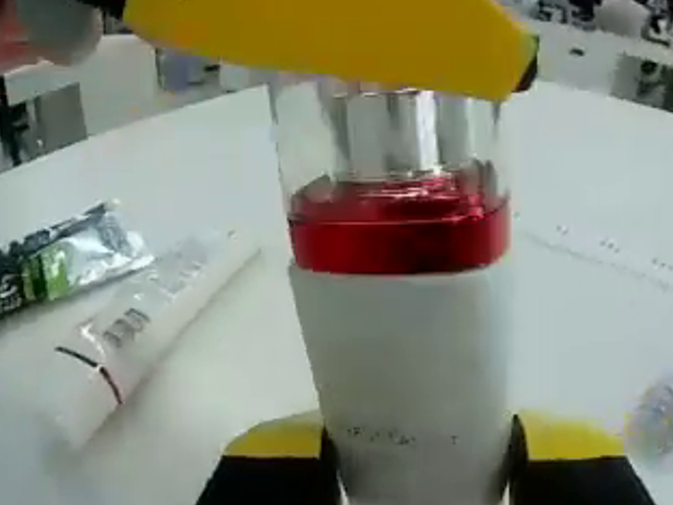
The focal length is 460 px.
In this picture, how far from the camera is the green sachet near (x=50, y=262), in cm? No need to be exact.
Roughly 30 cm.
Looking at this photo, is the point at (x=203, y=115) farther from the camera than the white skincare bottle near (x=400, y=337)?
yes
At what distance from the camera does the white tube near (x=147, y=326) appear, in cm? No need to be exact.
The depth is 21 cm.
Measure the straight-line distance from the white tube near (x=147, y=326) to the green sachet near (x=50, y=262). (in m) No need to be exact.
Around 0.16 m, point to point.
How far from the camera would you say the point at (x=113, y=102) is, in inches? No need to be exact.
Somewhere near 72 in.
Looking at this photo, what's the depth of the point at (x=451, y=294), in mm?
It's 73 mm away.
